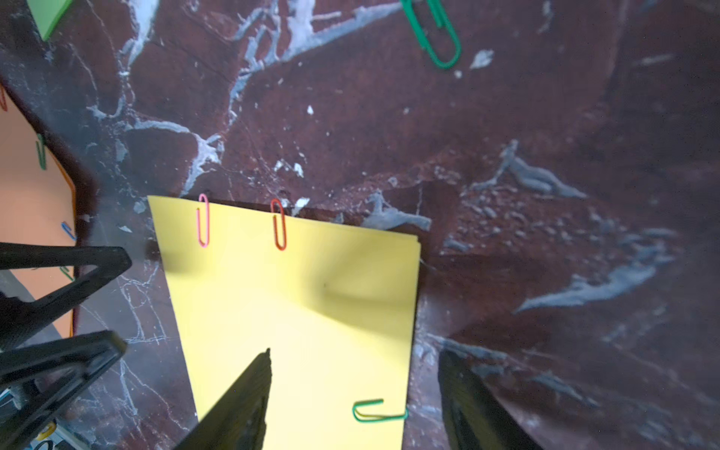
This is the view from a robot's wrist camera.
If an outpainting tool extended the scene outward past the loose green paperclip at <432, 34>, away from the red paperclip at <279, 225>, which border would grow, left or right?
right
Tracing a straight line with your finger from the pink paperclip at <203, 225> toward the loose green paperclip at <432, 34>, do you move right or left?
right
To slide the pink paperclip at <203, 225> toward the centre of the photo, which side of it should you push on, right or left?
left
If the loose green paperclip at <432, 34> were moved to exactly where the red paperclip at <279, 225> is, would it look smaller in the photo?
yes
First claim: the loose green paperclip at <432, 34> is not nearer the camera than the red paperclip at <279, 225>. Second claim: the red paperclip at <279, 225> is not nearer the camera than the loose green paperclip at <432, 34>. Which is mistaken, the second claim or the first claim?
the first claim
